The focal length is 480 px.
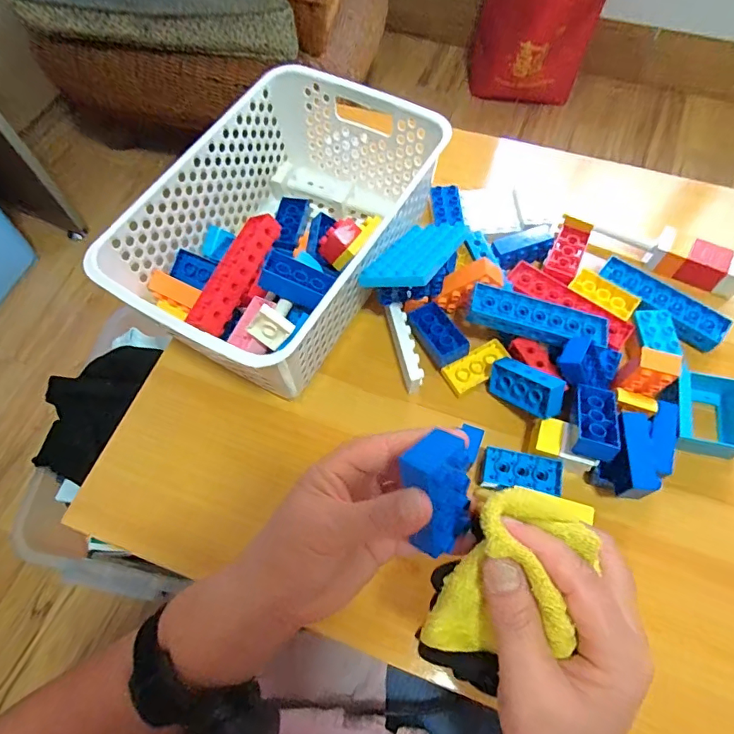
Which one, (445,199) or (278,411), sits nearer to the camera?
(278,411)

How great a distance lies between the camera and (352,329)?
0.491m

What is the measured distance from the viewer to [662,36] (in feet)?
4.734

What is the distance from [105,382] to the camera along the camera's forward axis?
63.7 centimetres

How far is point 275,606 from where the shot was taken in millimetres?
253

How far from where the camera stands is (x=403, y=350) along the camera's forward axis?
0.441 meters

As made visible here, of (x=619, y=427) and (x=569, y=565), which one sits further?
(x=619, y=427)

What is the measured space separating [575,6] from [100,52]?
3.729 feet

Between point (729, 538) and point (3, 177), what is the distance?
1436 mm

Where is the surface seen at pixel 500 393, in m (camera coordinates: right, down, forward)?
(0.126, 0.026, 0.448)

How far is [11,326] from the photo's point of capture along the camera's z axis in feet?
3.467

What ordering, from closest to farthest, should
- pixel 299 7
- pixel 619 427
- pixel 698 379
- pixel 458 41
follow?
pixel 619 427
pixel 698 379
pixel 299 7
pixel 458 41

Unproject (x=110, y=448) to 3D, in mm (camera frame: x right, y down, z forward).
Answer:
(-241, 77, 441)

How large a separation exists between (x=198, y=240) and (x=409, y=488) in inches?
15.07

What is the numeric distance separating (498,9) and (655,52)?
0.502m

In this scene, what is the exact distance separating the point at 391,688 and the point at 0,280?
4.504 feet

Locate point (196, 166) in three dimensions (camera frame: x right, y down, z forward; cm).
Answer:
(-16.6, -19.3, 46.9)

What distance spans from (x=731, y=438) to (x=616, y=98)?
141.6 cm

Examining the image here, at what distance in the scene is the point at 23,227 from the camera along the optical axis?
1200 millimetres

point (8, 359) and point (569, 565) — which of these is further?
point (8, 359)

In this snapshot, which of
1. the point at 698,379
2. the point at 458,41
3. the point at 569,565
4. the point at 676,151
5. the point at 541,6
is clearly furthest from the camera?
the point at 458,41

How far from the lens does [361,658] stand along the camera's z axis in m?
0.420

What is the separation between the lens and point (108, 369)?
0.639 m
